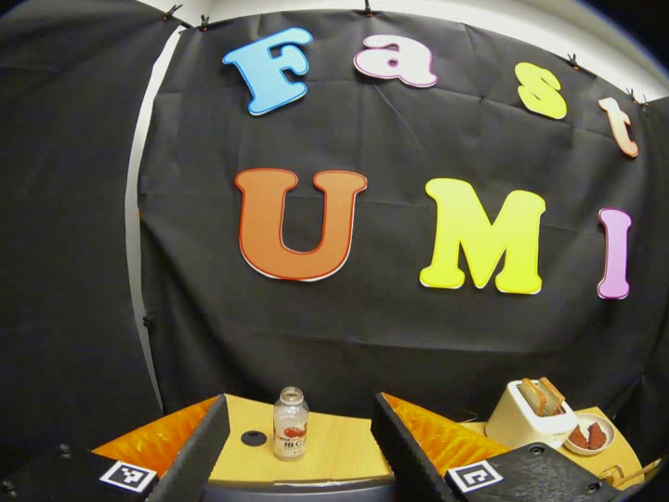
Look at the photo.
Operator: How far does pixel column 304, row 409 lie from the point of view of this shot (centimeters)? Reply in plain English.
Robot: Around 43.0cm.
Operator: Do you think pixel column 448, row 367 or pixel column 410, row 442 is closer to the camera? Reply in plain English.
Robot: Pretty sure it's pixel column 410, row 442.
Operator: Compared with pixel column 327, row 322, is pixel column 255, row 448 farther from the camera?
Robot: Nope.
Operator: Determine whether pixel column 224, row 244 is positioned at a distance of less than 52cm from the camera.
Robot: Nope.
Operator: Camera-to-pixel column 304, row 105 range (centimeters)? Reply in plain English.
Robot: The camera is 64.7cm from pixel column 304, row 105.
